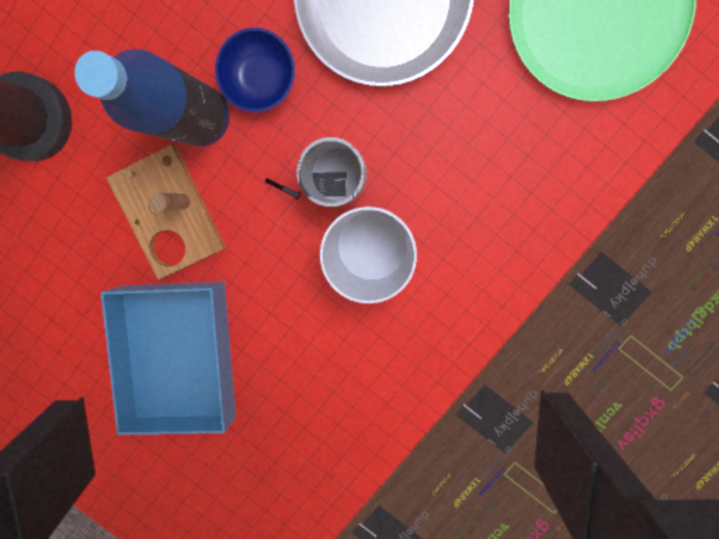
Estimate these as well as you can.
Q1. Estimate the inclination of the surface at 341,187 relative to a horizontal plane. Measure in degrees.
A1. 0 deg

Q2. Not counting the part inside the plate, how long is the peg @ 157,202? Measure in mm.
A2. 59 millimetres

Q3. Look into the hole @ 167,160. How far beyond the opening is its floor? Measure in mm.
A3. 9 millimetres

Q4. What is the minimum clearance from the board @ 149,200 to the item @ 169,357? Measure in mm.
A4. 6 millimetres

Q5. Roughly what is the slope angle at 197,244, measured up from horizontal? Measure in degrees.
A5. 0 deg

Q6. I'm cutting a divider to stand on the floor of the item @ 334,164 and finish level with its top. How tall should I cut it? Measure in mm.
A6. 68 millimetres

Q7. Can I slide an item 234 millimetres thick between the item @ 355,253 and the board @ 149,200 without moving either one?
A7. no

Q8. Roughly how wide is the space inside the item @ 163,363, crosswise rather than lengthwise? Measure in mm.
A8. 112 millimetres

